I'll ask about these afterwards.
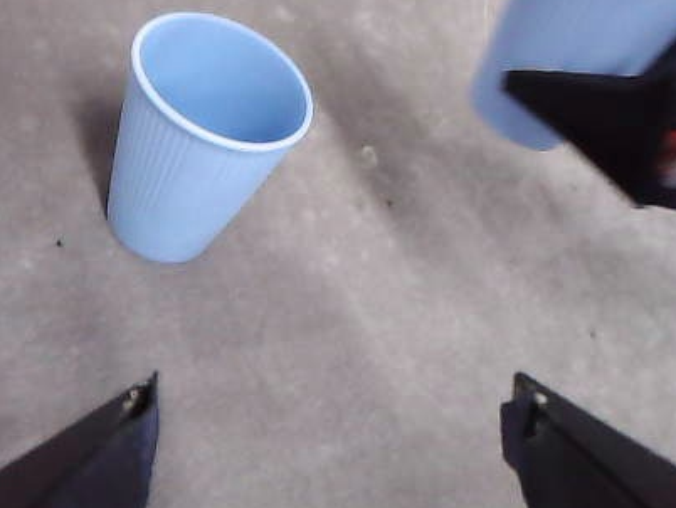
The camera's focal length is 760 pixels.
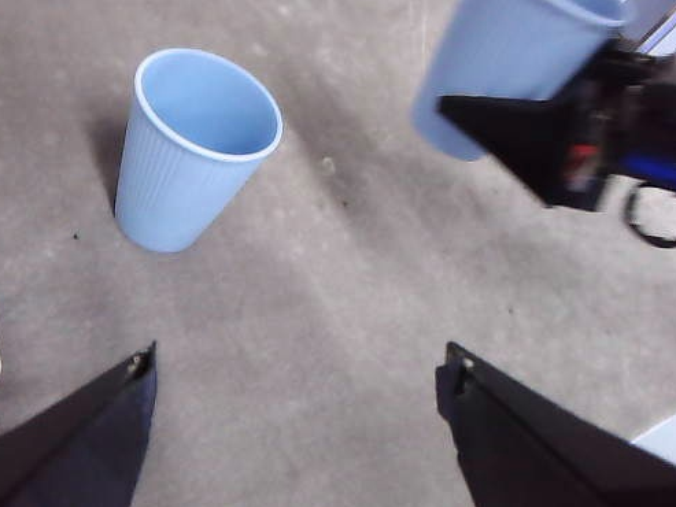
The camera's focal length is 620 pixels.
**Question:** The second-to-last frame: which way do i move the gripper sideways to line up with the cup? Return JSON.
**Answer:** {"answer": "left"}

